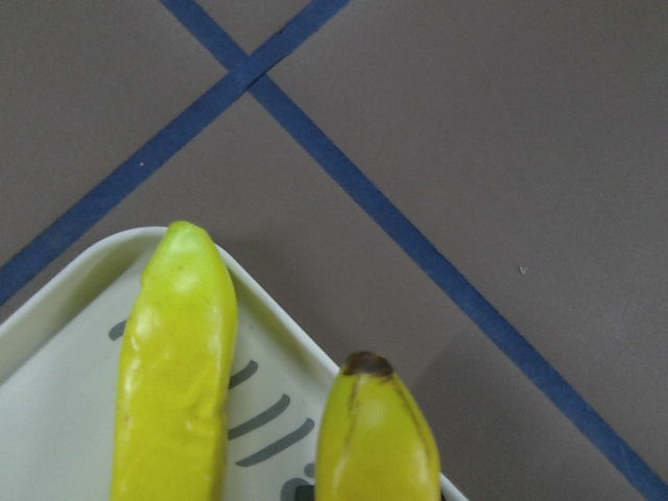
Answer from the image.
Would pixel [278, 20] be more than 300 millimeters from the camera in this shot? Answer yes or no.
no
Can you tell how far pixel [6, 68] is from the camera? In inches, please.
6.8
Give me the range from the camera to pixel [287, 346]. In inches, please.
6.6
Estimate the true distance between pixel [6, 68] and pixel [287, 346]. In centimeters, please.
14.2
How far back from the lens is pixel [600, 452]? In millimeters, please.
182
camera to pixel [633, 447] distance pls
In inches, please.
7.2
